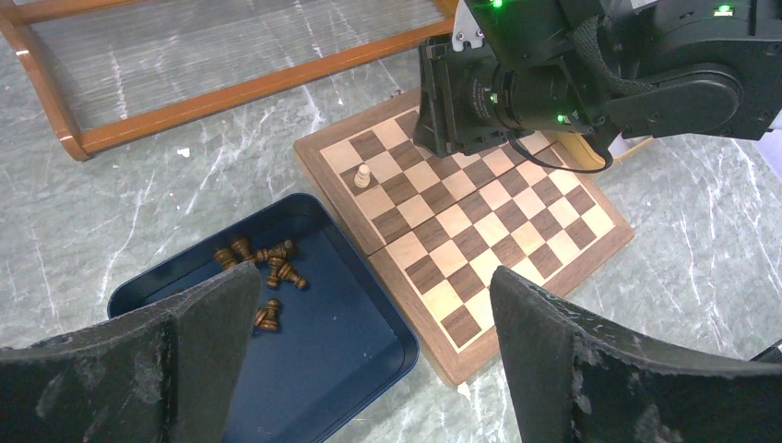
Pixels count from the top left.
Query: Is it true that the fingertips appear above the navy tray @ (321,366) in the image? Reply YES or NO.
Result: YES.
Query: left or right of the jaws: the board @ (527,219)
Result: Right.
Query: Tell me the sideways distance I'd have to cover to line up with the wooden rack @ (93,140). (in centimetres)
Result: 27.6 cm to the left.
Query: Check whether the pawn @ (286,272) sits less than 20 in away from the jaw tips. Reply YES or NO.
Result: YES.
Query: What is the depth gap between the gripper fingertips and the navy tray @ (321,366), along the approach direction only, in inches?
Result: 1.8 in.
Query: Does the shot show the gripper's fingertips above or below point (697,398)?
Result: Above.
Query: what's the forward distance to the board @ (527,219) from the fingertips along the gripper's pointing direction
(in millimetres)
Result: 202 mm.
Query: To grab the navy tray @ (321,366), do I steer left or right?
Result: Left.
